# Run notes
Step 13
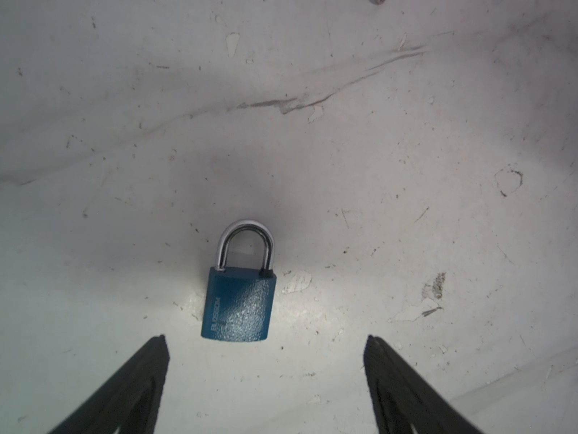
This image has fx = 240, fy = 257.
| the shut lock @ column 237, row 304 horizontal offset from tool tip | 1.5 cm left. |
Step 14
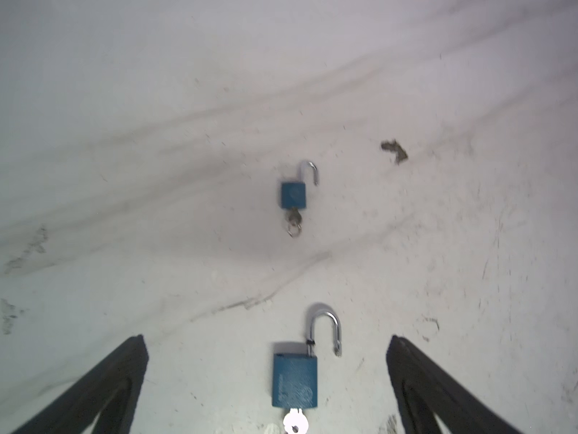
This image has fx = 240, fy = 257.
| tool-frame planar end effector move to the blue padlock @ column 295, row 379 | 2.4 cm right; 11.6 cm down. |
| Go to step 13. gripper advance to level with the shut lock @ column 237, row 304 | 3.6 cm. |
